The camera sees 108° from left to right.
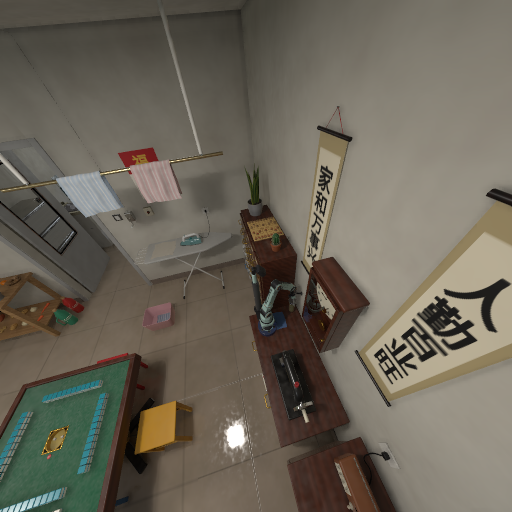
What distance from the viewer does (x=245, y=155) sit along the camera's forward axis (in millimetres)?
2138

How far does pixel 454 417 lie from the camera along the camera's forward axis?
523 millimetres

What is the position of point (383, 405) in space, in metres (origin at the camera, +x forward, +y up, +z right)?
(0.836, -0.677, 0.577)

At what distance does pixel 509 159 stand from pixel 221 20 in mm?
2134

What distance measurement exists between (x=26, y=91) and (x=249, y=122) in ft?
5.88

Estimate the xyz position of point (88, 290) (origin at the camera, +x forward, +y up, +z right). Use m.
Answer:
(3.169, -0.592, -2.874)

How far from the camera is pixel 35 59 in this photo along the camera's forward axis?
135.1 cm

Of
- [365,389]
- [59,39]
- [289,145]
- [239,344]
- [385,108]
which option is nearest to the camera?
[385,108]

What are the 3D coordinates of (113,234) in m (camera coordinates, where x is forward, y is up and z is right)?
(2.382, 0.277, -1.837)

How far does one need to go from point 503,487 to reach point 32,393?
2.62 metres

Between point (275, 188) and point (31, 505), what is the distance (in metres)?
2.52

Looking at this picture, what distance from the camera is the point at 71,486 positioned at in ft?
3.59

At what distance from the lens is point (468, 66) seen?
338 millimetres

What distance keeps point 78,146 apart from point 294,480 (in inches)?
118.85

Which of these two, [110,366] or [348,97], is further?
[110,366]

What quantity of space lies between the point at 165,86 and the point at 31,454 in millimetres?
2884

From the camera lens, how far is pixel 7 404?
2079mm

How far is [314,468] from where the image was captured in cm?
103.8

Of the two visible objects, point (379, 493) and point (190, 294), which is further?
point (190, 294)

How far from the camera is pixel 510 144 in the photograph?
0.31m

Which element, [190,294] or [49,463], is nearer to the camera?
[49,463]

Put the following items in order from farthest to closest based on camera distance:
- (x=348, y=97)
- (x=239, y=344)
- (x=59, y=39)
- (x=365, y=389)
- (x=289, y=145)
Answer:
(x=239, y=344)
(x=59, y=39)
(x=289, y=145)
(x=365, y=389)
(x=348, y=97)

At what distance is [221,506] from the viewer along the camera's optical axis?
146.0 cm
